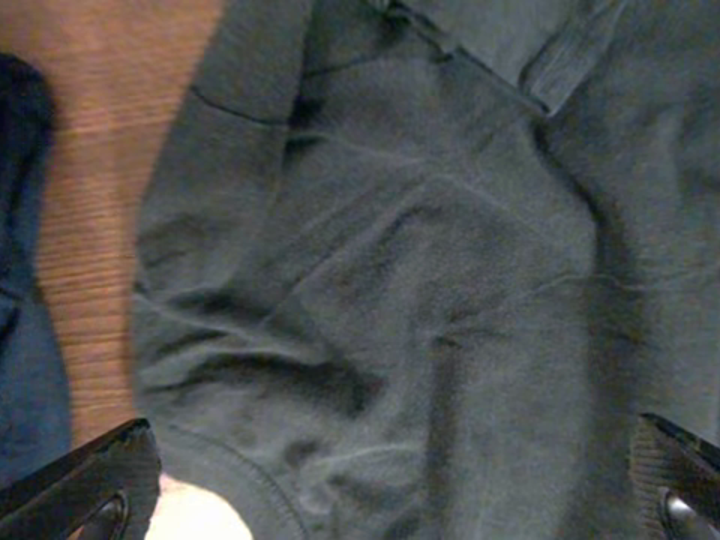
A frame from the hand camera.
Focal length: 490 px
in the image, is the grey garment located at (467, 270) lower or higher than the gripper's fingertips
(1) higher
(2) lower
1
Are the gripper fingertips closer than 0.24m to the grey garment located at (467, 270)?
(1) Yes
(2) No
1
